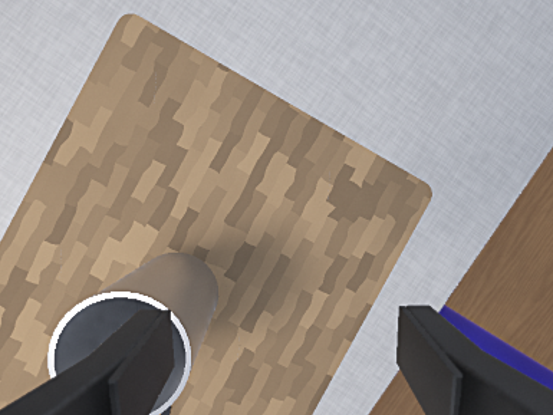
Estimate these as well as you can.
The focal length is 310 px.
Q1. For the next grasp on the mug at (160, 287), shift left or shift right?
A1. left

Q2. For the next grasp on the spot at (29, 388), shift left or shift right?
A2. left

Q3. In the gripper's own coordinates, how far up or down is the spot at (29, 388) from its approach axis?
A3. down by 145mm

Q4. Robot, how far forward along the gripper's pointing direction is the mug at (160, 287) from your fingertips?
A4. 84mm

